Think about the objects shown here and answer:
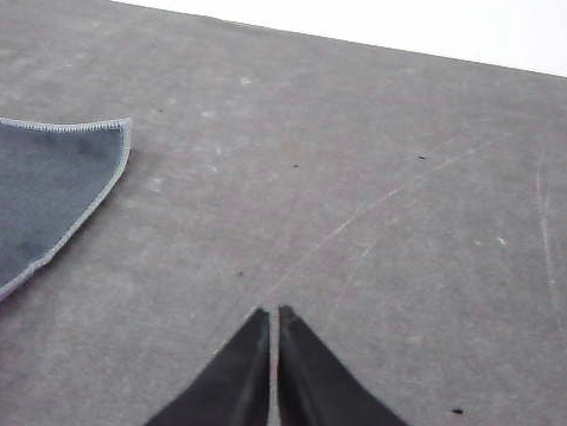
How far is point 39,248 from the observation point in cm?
29.8

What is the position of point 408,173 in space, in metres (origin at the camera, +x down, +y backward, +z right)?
(-0.031, -0.426, 0.099)

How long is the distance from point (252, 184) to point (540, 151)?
0.280 meters

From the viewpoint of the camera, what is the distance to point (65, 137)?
38.7 centimetres

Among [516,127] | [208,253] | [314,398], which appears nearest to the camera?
[314,398]

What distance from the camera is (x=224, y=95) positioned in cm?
50.1

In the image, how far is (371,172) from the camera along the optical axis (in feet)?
1.377

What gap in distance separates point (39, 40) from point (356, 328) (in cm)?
46.0

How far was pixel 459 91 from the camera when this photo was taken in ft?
1.943

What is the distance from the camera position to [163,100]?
476mm

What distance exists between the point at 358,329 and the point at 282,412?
178mm

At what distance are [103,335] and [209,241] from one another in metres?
0.089

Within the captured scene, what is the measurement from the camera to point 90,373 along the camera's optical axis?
239 mm

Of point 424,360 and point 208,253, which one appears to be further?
point 208,253

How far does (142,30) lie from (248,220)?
1.235 feet

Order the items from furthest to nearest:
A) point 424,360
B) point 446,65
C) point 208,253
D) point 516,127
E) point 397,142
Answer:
point 446,65, point 516,127, point 397,142, point 208,253, point 424,360

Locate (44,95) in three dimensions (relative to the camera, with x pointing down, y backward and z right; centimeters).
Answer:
(-10.0, -45.1, -20.3)

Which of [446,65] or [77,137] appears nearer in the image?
[77,137]

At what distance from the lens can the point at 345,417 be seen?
79 mm

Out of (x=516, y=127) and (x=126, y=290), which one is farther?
(x=516, y=127)

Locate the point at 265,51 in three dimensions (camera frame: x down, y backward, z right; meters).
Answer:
(-0.187, -0.616, -0.021)

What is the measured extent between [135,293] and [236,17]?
51.1 centimetres

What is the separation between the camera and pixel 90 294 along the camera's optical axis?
27.6cm
